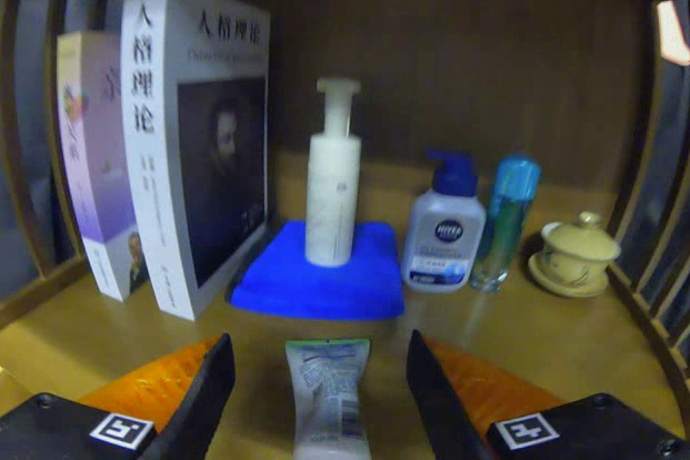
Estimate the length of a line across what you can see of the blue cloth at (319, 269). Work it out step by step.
True span ≈ 12.4 cm
Edges: (248, 269), (398, 271)
Span in pixels = √((398 − 248)² + (271 − 269)²) = 150 px
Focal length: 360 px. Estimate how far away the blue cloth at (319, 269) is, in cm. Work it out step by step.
Depth = focal length × true span / span in pixels = 360 × 12.4 / 150 = 29.8 cm
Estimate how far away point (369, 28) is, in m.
0.33
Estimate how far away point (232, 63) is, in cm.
25.5
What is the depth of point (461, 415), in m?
0.08
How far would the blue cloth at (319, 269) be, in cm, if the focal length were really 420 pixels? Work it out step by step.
Depth = focal length × true span / span in pixels = 420 × 12.4 / 150 = 34.7 cm
